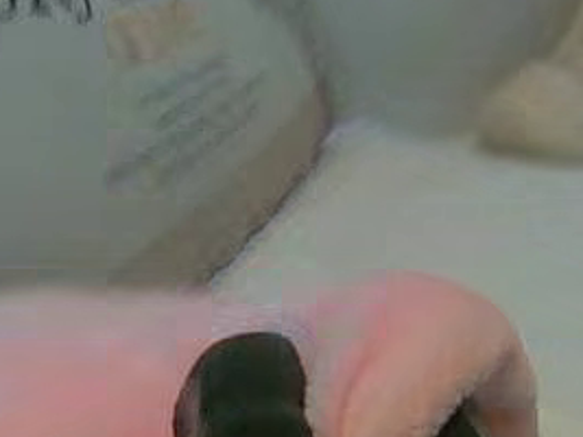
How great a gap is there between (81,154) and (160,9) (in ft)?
0.794

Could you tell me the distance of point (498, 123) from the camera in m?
1.132

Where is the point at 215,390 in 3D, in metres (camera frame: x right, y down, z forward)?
(-0.007, 0.015, 0.077)

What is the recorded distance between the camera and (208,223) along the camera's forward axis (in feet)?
2.743

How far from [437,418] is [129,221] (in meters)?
0.637

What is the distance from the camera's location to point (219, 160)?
870 mm

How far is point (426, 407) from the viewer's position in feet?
0.240

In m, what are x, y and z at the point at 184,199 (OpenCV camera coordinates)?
(-0.096, -0.014, 0.786)

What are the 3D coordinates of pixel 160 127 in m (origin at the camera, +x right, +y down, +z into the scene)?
(-0.114, -0.076, 0.774)

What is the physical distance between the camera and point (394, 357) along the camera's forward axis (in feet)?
0.256

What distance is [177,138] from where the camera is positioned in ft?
2.623

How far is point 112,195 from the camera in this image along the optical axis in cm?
67.7

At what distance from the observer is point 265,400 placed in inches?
2.96

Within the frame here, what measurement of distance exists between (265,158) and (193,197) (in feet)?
0.722

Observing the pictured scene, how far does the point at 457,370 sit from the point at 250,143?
885 millimetres

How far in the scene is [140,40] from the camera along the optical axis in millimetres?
789

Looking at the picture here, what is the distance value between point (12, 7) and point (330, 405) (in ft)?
2.010
